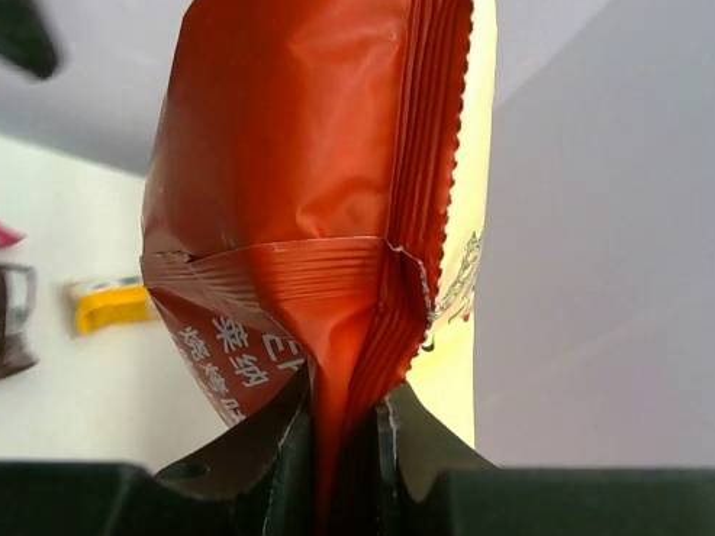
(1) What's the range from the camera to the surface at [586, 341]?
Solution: approximately 681 mm
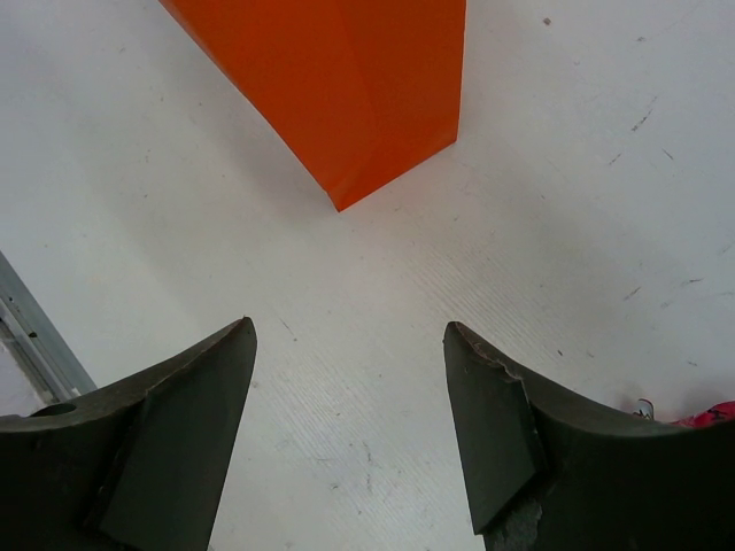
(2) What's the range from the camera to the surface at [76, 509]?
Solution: approximately 62 mm
